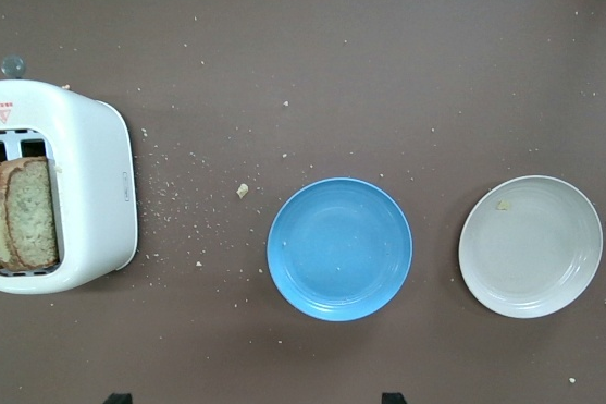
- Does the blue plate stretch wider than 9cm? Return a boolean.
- True
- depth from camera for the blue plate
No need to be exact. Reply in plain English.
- I'd say 59cm.
